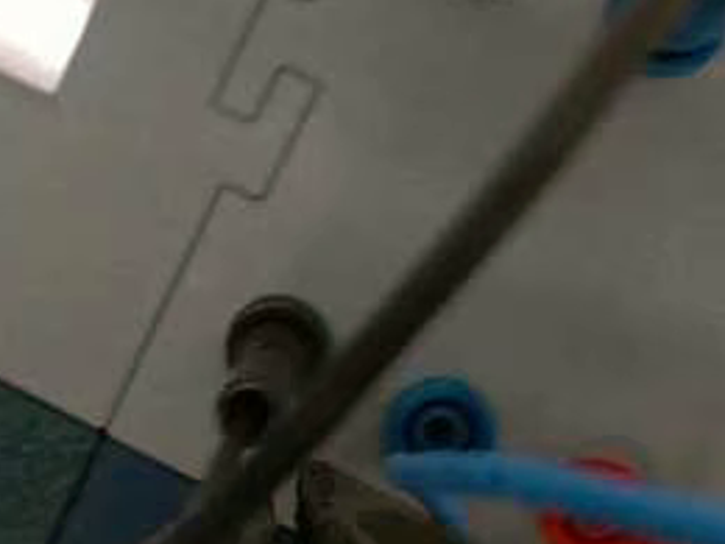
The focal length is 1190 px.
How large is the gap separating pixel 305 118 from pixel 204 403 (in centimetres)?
3.9

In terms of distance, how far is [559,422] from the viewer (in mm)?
155

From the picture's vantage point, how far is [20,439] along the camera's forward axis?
0.513ft

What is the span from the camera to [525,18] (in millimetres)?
147

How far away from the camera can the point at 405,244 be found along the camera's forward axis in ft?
0.497

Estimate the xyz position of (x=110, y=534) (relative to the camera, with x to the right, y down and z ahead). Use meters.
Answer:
(-0.035, 0.036, 0.158)

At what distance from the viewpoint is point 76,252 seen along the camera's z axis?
0.499 feet

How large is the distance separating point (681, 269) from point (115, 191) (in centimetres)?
7.2

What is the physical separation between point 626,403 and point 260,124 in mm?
58

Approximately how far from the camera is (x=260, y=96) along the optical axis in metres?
0.149

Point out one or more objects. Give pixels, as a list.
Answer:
- black wire (561, 135)

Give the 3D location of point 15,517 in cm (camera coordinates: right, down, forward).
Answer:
(-4.8, 3.4, 15.8)

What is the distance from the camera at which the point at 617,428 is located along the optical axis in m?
0.155

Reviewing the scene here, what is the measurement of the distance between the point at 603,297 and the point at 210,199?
0.167 feet

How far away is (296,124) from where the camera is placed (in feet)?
0.490
